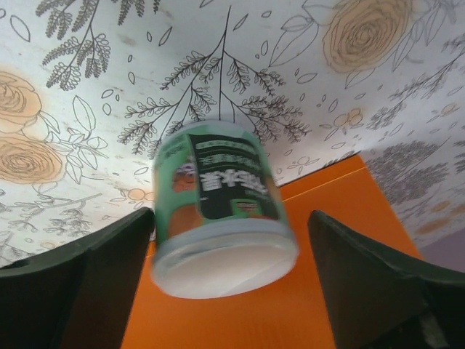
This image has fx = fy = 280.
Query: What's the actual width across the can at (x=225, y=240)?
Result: I'd estimate 0.059 m.
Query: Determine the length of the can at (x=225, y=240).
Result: Roughly 0.091 m.
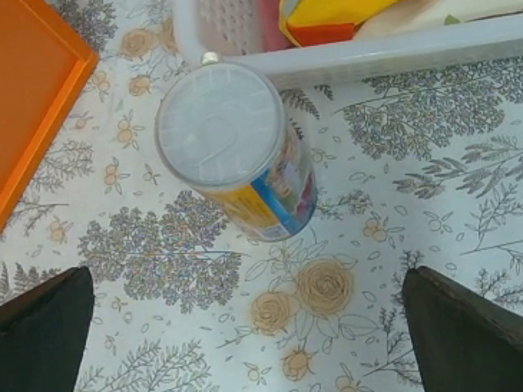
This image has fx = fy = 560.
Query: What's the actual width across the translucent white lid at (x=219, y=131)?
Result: I'd estimate 0.064 m.
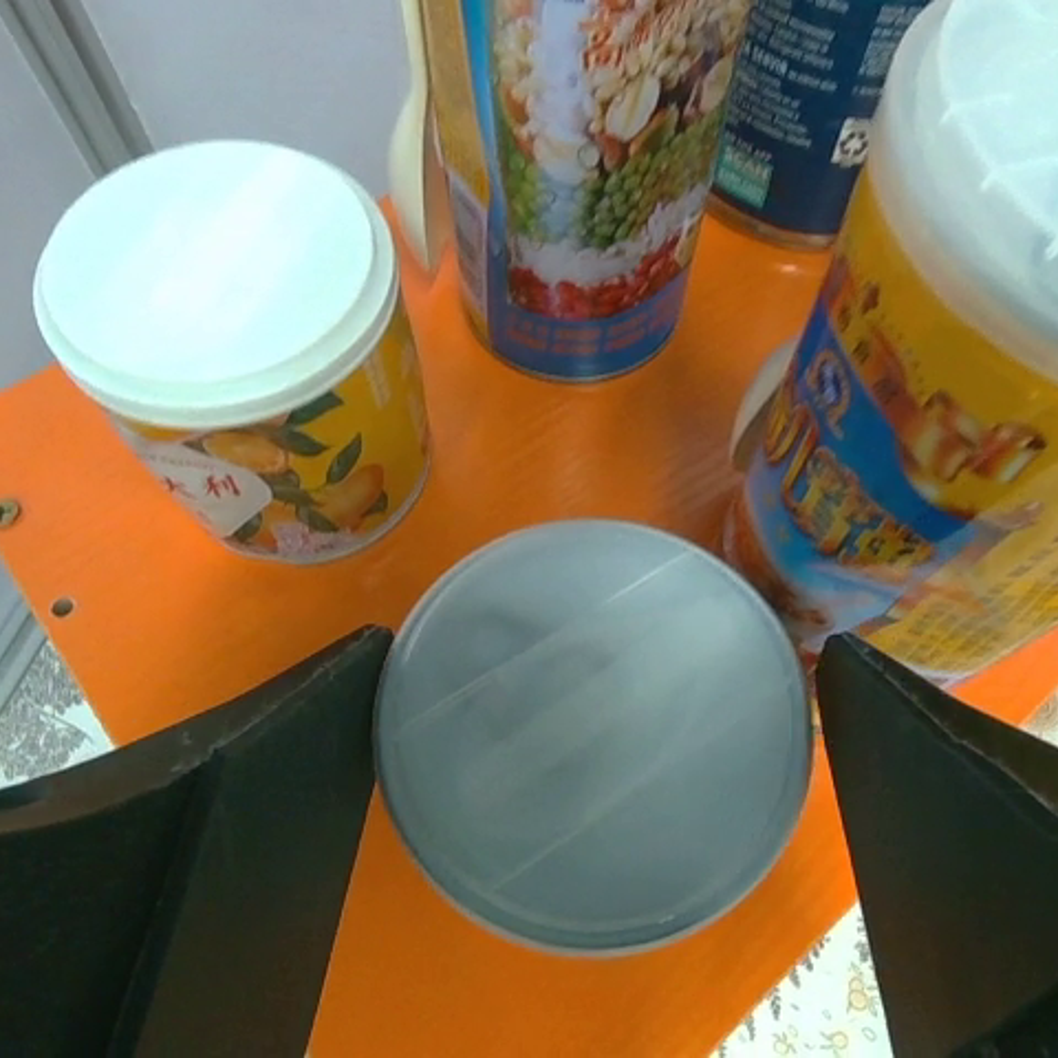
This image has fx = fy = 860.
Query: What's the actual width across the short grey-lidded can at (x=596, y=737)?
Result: I'd estimate 0.066 m.
